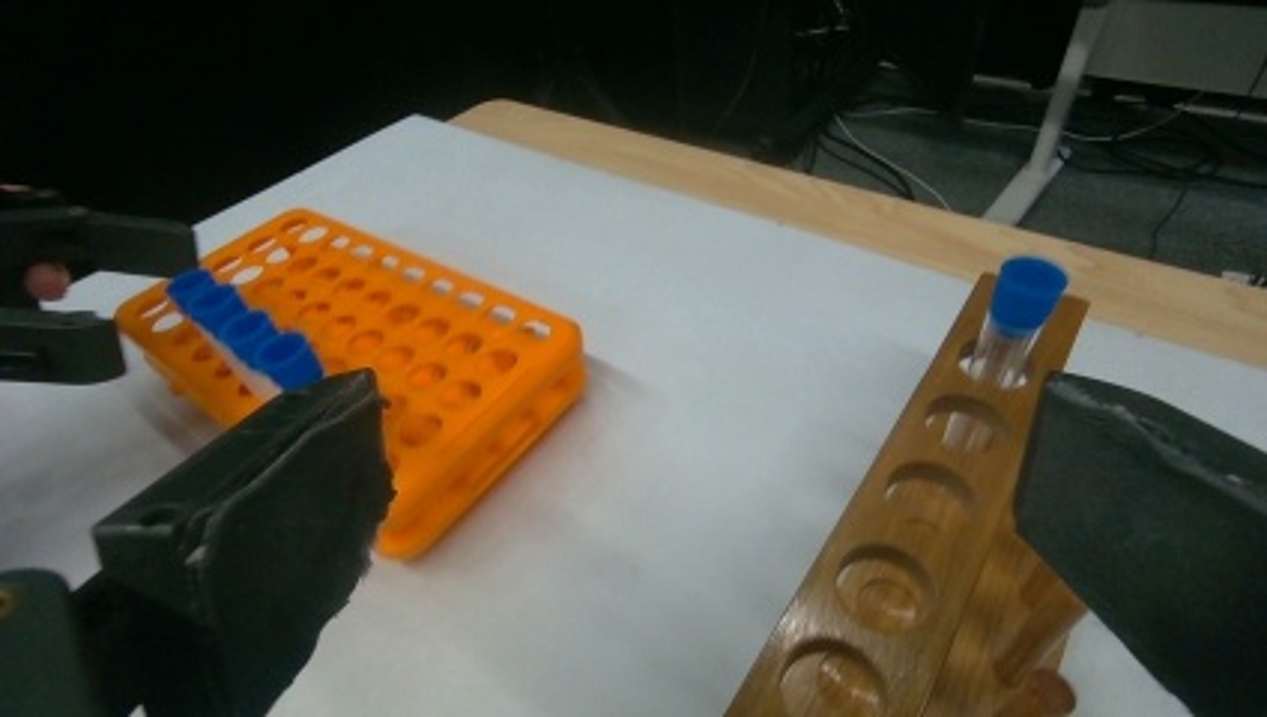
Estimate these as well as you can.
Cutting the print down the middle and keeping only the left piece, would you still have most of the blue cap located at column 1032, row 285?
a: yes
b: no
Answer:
b: no
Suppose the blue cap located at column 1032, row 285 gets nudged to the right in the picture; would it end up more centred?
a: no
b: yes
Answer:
a: no
